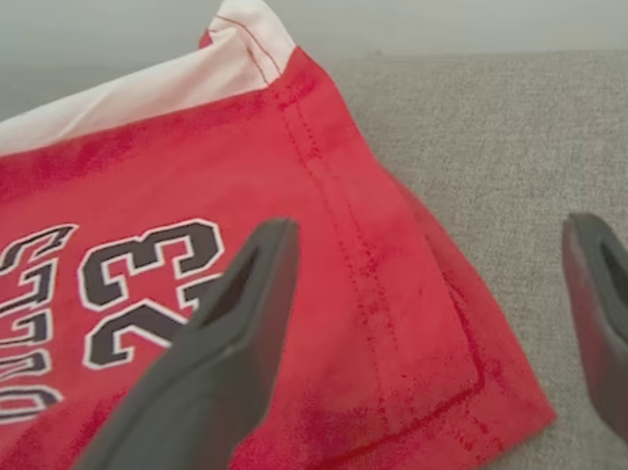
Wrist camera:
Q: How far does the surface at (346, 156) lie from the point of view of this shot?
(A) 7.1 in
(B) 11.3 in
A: A
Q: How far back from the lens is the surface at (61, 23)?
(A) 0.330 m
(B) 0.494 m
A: B
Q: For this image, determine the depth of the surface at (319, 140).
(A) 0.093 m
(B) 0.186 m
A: B
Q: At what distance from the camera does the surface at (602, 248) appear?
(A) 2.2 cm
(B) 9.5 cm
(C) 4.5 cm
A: B
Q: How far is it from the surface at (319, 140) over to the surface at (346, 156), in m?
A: 0.011 m
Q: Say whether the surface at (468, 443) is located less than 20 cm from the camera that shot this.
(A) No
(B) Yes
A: B
